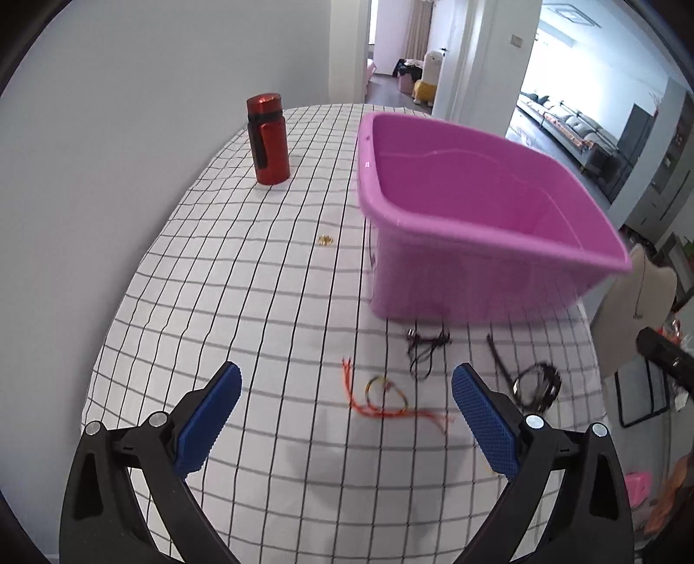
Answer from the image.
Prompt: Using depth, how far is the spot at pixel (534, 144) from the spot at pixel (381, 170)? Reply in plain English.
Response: The segment joining the spot at pixel (534, 144) and the spot at pixel (381, 170) has a length of 436.1 cm.

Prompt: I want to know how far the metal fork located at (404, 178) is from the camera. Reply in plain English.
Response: This photo doesn't show any metal fork.

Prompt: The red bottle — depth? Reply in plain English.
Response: The red bottle appears at a camera distance of 41.8 cm.

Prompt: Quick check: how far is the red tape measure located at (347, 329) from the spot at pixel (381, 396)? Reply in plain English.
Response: I don't see the red tape measure anywhere in the frame.

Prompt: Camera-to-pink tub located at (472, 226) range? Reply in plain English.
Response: From the lens, the pink tub located at (472, 226) is about 17.5 cm away.

